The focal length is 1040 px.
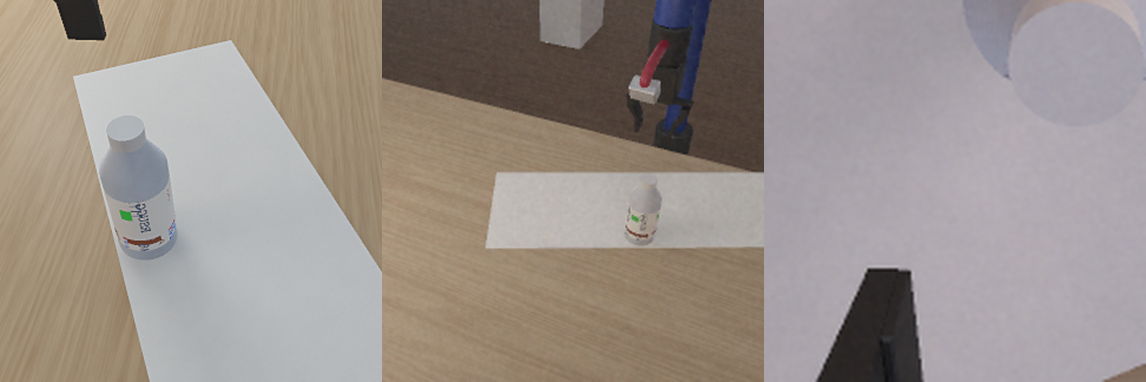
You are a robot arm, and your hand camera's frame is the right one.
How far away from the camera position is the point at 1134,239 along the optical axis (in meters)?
0.41

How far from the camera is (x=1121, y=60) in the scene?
224 mm

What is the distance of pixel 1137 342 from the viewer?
0.44m

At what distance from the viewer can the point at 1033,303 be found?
434 millimetres

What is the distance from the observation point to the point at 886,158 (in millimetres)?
406
